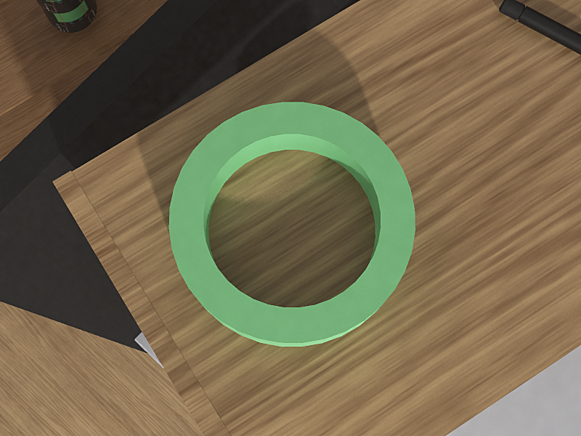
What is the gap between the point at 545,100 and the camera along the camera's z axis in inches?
16.08

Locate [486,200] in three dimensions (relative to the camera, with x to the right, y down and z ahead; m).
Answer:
(0.090, -0.008, 0.398)

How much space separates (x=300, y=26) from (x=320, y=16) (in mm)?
30

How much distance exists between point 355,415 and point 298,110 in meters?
0.136

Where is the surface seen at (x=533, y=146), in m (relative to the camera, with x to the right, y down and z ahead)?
(0.113, -0.033, 0.404)

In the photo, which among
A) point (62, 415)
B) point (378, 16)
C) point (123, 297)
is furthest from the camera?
point (62, 415)

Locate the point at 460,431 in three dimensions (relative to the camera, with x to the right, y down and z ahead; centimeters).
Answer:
(19.0, 23.8, 96.9)

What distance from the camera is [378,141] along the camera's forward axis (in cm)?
37.9

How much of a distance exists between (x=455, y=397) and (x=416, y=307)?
0.042 meters

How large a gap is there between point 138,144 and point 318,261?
100mm

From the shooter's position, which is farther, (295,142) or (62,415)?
(62,415)

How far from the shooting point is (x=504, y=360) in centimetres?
38.3

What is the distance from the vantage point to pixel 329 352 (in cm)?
38.4

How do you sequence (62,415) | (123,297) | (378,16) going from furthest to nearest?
(62,415)
(378,16)
(123,297)

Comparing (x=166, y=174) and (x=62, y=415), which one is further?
(x=62, y=415)

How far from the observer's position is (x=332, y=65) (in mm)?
412

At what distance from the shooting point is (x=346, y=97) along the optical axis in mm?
409

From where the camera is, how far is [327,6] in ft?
2.140

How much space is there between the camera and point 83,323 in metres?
0.754

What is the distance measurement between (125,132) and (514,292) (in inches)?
9.77

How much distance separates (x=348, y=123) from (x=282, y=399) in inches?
4.89

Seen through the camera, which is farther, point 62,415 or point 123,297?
point 62,415

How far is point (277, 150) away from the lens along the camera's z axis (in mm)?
403
